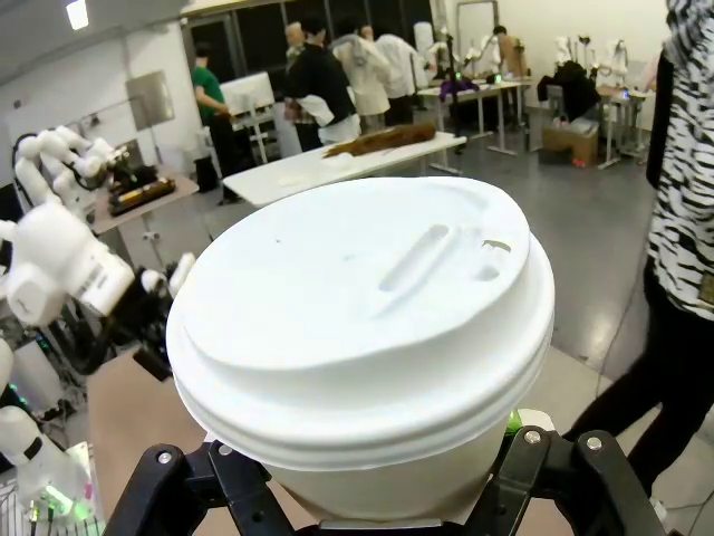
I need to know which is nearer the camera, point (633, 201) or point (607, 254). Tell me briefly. It's point (607, 254).
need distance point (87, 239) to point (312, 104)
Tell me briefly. Best guess: 2.74 m.
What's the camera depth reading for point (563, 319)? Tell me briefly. 2.01 m or so.
